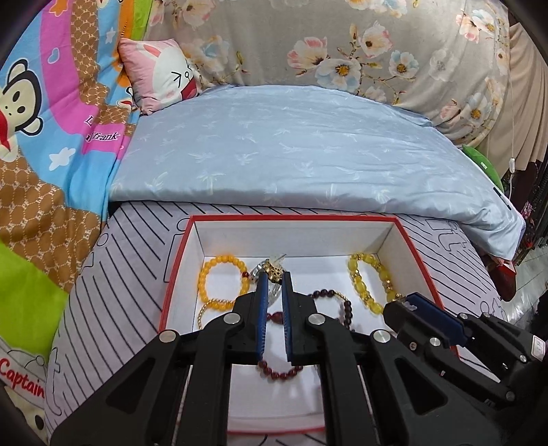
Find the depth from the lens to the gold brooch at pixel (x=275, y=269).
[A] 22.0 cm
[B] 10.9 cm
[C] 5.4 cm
A
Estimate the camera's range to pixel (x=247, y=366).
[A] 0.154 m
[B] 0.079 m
A
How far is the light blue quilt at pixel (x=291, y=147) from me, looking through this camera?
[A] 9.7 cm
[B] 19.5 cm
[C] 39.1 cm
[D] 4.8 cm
C
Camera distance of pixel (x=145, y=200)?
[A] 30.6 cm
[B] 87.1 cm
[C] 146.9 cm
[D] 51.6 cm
A
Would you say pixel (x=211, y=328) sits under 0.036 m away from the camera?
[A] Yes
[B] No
B
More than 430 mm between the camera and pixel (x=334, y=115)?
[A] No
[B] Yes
B
